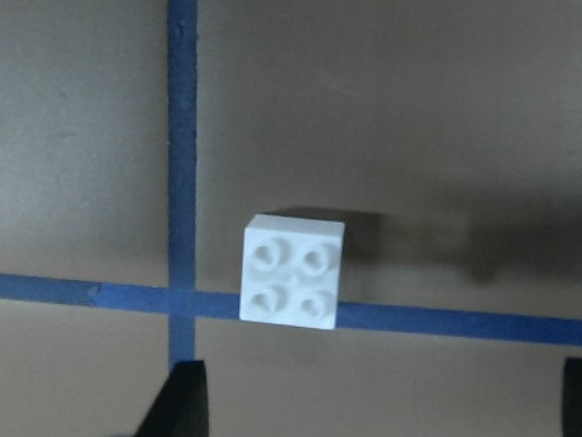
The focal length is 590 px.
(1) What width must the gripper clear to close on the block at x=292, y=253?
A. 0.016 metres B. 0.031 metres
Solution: B.
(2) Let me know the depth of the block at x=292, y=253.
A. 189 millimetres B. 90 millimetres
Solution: A.
